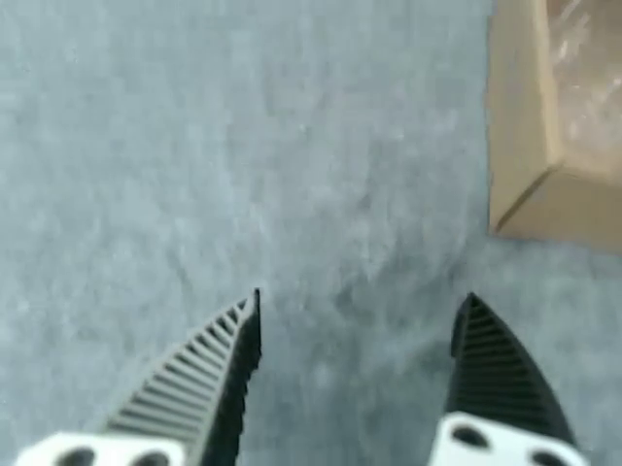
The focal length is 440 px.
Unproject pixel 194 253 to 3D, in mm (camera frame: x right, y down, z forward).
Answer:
(-48, 7, 179)

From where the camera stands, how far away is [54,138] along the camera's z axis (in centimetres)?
20.6

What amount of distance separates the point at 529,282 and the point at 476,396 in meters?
0.10

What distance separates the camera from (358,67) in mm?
219

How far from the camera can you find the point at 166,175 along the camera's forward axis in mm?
195

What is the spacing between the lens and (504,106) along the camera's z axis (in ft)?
0.61

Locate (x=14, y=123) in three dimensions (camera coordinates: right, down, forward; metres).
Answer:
(-0.141, -0.054, 0.209)

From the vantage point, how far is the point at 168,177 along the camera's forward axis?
0.639ft

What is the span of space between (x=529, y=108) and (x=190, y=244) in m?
0.14

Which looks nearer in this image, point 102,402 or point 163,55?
point 102,402

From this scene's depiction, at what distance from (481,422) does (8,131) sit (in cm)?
23.1

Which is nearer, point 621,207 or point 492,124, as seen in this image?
point 621,207

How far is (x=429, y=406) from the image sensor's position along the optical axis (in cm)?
15.2

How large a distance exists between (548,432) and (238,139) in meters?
0.17

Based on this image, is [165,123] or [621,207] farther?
[165,123]

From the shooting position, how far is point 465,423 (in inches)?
2.97

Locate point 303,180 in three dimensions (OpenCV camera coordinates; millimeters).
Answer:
(-3, -25, 192)

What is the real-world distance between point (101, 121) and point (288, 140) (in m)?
0.09

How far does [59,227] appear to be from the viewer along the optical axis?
18.6 cm

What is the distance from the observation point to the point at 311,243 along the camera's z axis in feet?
0.59
